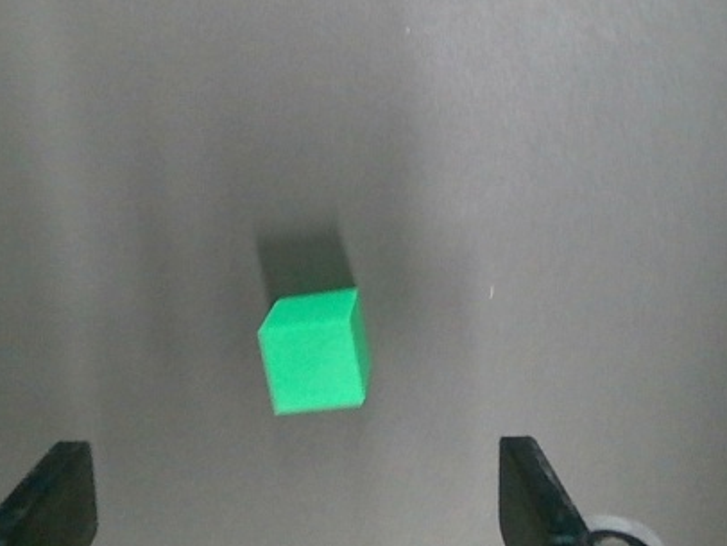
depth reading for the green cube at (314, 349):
10.4 inches.
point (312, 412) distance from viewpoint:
12.2 inches.
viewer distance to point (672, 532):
12.3 inches.
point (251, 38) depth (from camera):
10.3 inches.
